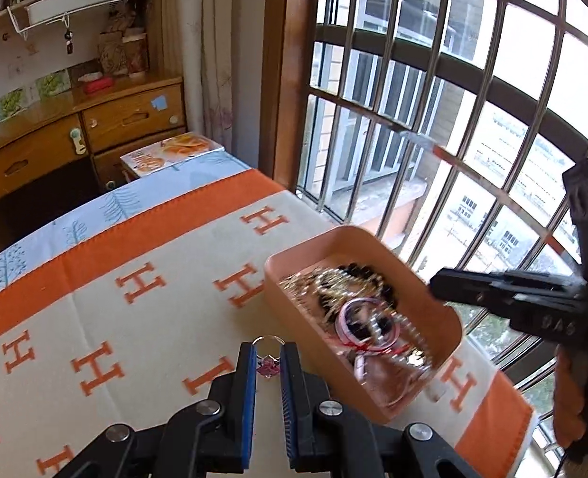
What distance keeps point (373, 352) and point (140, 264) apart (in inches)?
10.47

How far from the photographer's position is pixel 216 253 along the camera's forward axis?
12.92 inches

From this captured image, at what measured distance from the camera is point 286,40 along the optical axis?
2.127ft

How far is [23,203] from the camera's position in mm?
635

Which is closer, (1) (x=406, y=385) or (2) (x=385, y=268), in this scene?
(1) (x=406, y=385)

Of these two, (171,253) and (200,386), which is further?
(171,253)

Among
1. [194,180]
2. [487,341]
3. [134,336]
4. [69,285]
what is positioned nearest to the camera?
[134,336]

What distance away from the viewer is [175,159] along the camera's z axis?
2.250 ft

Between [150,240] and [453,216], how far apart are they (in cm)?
60.2

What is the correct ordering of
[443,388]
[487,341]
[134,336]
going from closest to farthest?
[443,388] → [134,336] → [487,341]

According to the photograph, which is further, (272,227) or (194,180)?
(194,180)

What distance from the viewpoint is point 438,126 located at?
545mm

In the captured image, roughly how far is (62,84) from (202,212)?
1207 millimetres

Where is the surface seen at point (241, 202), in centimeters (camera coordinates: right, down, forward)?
(-7.3, -5.2, 40.3)

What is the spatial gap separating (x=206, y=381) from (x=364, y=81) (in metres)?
0.73

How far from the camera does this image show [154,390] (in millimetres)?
203

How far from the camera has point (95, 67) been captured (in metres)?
0.91

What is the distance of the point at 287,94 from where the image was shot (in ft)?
2.52

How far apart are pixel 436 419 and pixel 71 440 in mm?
334

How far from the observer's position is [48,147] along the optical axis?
611mm

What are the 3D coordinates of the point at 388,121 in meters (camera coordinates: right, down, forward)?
(0.224, -0.278, 0.620)

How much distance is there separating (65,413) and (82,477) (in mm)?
228

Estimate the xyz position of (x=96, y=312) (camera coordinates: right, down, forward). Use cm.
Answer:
(-20.6, 7.2, 24.8)
